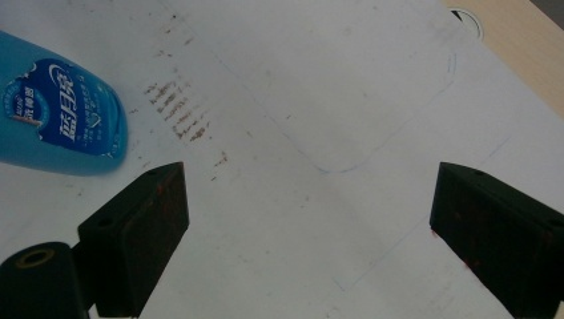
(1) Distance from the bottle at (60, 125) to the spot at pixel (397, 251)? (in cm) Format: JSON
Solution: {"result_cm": 29.7}
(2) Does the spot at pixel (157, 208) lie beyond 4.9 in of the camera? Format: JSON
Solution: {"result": false}
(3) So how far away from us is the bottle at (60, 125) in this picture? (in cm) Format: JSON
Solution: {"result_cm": 20.9}
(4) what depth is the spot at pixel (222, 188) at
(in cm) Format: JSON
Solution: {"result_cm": 28.3}
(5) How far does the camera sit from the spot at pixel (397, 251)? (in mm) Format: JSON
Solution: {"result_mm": 268}
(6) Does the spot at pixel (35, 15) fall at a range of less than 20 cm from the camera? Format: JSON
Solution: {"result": false}
